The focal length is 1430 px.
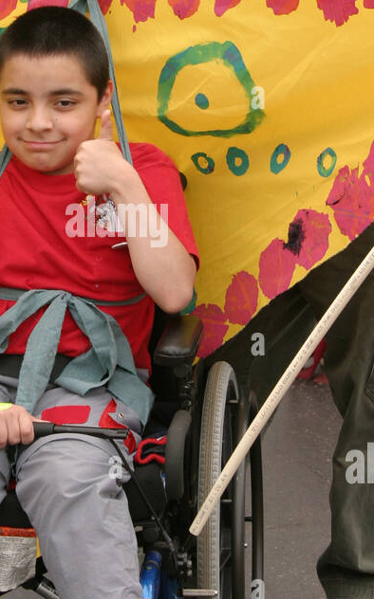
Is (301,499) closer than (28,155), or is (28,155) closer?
(28,155)

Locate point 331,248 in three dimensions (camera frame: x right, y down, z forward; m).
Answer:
(0.30, -0.10, 2.95)

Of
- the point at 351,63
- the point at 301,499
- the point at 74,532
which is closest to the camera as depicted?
the point at 74,532

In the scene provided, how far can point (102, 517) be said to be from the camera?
2480 millimetres

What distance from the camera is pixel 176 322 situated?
2.89 metres

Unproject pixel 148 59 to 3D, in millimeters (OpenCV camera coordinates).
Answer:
(-84, -528, 3125)

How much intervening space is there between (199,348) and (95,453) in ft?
1.68

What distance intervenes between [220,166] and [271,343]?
0.49 meters

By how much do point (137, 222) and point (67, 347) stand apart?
28 centimetres

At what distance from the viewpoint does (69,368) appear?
275 centimetres

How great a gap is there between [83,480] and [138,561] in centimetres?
18

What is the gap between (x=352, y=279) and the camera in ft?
8.21

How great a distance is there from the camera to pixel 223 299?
3.14 m

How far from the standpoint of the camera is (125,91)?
317 centimetres

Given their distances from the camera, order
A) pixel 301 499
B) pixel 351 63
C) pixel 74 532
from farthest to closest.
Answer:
1. pixel 301 499
2. pixel 351 63
3. pixel 74 532

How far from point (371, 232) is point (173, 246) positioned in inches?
23.0

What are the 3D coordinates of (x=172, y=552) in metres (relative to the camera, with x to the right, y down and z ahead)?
(-0.03, 0.47, 2.66)

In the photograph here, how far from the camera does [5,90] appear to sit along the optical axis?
2.85 m

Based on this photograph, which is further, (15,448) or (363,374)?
(363,374)

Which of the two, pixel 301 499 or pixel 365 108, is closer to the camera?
pixel 365 108

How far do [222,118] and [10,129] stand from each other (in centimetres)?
49

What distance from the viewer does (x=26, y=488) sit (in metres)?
2.53

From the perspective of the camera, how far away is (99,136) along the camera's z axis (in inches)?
120
